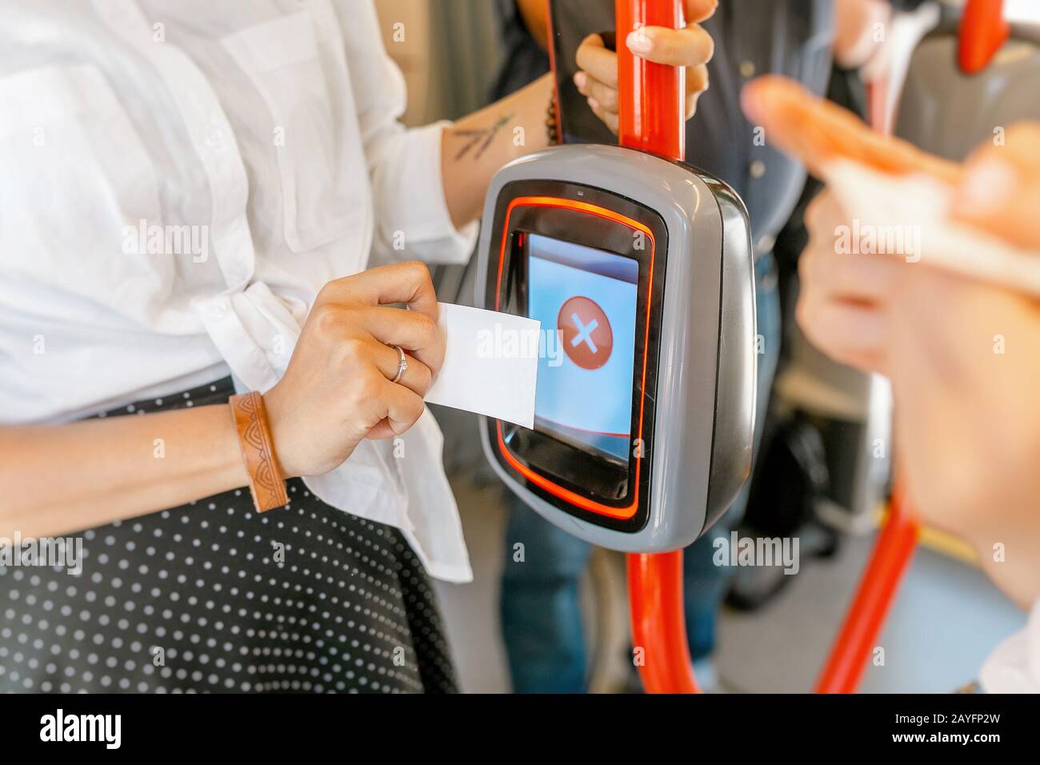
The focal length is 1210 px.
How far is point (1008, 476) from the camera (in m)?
0.686
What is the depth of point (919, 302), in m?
0.707
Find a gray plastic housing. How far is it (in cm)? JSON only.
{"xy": [685, 339], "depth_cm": 76.1}
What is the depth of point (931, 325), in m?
0.705
